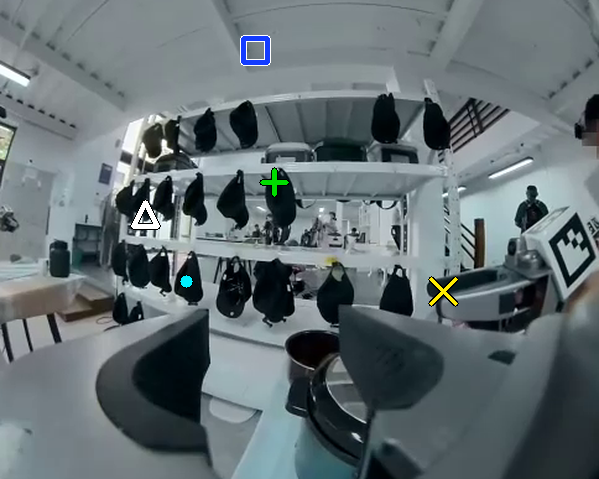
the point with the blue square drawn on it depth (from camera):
1280 millimeters.
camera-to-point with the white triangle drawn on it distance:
947 millimeters.
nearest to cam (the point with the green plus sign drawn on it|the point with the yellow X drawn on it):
The point with the yellow X drawn on it.
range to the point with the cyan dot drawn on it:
812 millimeters.
